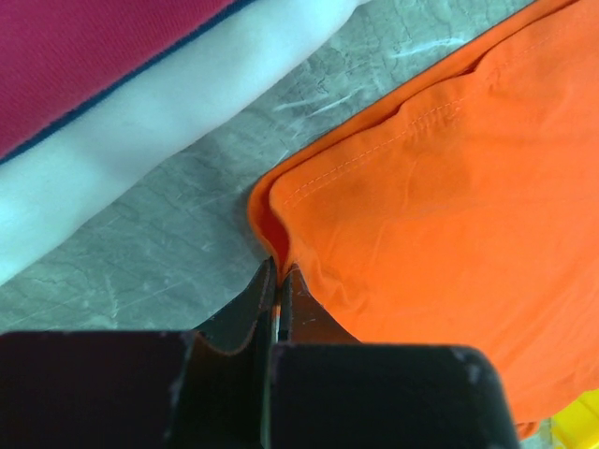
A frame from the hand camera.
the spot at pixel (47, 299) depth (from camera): 16.0cm
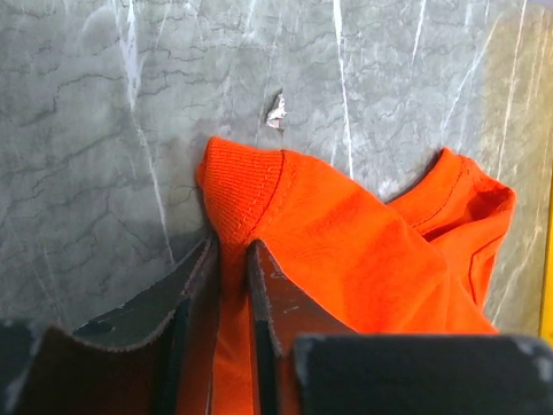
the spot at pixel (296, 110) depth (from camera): 17.7cm
